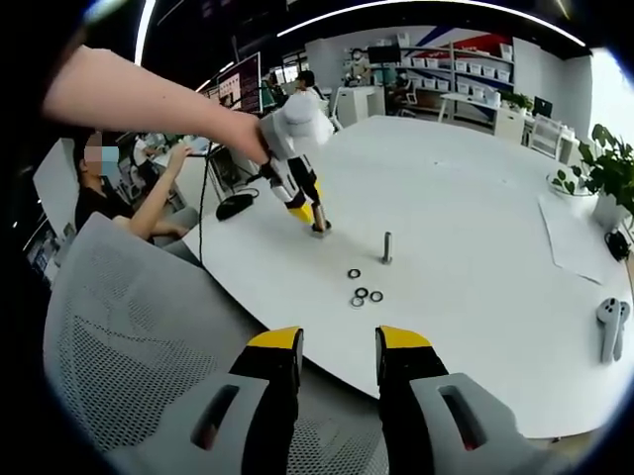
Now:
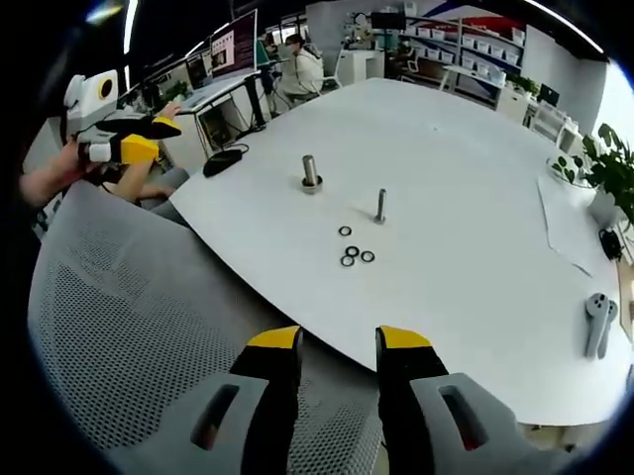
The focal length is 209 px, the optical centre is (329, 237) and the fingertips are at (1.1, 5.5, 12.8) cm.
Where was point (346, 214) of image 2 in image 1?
[354, 257]
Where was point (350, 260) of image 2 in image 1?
[359, 301]
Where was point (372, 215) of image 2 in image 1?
[380, 256]
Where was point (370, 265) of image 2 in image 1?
[380, 304]
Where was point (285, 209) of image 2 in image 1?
[296, 254]
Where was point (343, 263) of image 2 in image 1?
[353, 304]
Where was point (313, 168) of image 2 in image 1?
[322, 214]
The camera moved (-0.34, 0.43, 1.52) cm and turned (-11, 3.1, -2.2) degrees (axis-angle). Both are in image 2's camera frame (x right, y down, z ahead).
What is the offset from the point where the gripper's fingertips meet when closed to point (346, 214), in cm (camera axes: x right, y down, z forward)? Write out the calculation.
In image 1: (354, 257)
Lens distortion: small
Corrected for the turn = (354, 257) rotated by (11, -3.1, 2.2) degrees = (343, 217)
Shift in x = 343 - 346 = -3 px, too small to triangulate
Estimated depth ~ 32.1 cm
Right of the camera = (x - centre x) * depth / focal length = (346 - 329) * 32.1 / 209 = 2.6 cm
Down from the camera = (y - centre y) * depth / focal length = (214 - 237) * 32.1 / 209 = -3.5 cm
From the fingertips = (right, down, depth) - fingertips = (2.6, -3.5, 32.1) - (1.1, 5.5, 12.8) = (1.5, -9.0, 19.3) cm
Between the fingers? no
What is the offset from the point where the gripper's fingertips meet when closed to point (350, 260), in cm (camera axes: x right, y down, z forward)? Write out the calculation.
In image 1: (359, 301)
Lens distortion: small
Corrected for the turn = (359, 301) rotated by (11, -3.1, 2.2) degrees = (345, 260)
Shift in x = 345 - 350 = -5 px, too small to triangulate
Estimated depth ~ 27.4 cm
Right of the camera = (x - centre x) * depth / focal length = (350 - 329) * 27.4 / 209 = 2.8 cm
Down from the camera = (y - centre y) * depth / focal length = (260 - 237) * 27.4 / 209 = 3.0 cm
From the fingertips = (right, down, depth) - fingertips = (2.8, 3.0, 27.4) - (1.1, 5.5, 12.8) = (1.7, -2.5, 14.6) cm
Between the fingers? no
